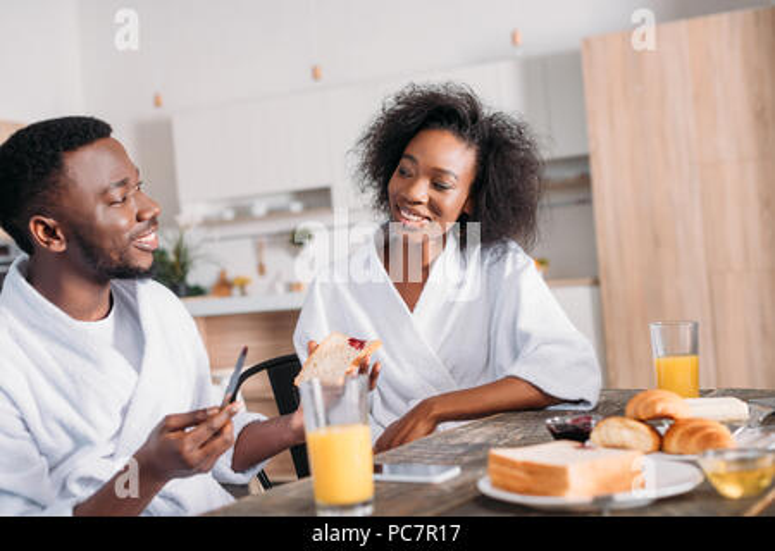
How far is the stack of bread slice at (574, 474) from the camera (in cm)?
92.7
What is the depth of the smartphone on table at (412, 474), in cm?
107.4
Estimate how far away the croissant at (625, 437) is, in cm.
112.4
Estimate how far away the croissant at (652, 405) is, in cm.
119.0
